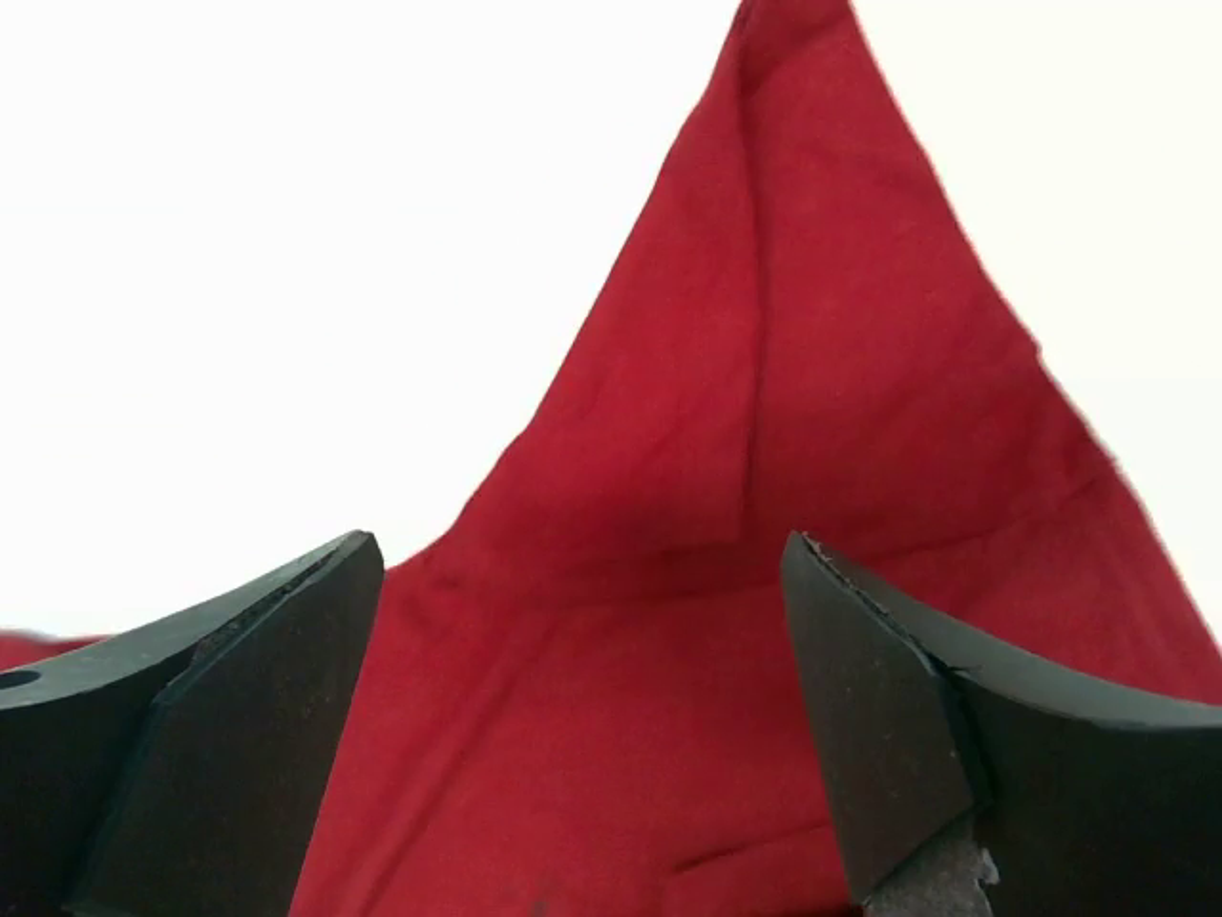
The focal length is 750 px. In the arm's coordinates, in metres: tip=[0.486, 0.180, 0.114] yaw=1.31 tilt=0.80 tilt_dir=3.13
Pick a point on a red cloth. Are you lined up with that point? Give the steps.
Red cloth: at (579, 740)
Spot straight below the gripper: (665, 487)
Error right in the picture ≈ -0.030 m
Error up in the picture ≈ -0.092 m
Picture right, in the arm's axes = (cos(yaw), sin(yaw)) = (cos(1.31), sin(1.31)) = (0.258, 0.966)
Picture up, in the arm's axes = (-sin(yaw), cos(yaw)) = (-0.966, 0.258)
Move = error right · picture right + error up · picture up = -0.030 · (0.258, 0.966) + (-0.092) · (-0.966, 0.258) = (0.081, -0.053) m
Target = tip + move = (0.486, 0.180) + (0.081, -0.053) = (0.567, 0.127) m
Distance to move = √(0.081² + (-0.053)²) = 0.097 m
Lined up (within 0.02 m)? 0.097 ≥ 0.02, so no
